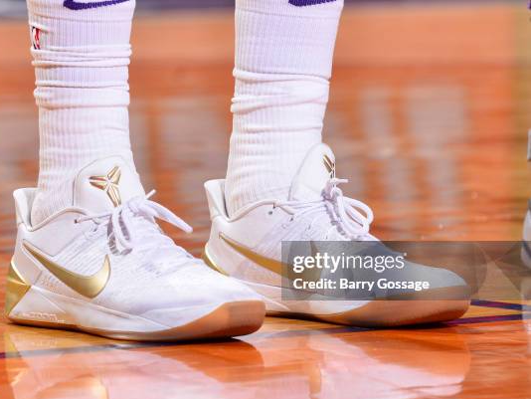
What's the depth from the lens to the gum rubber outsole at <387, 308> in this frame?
~2.45 m
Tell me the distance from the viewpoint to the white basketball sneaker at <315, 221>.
~2.54 m
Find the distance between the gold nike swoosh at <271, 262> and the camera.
~2.56 m
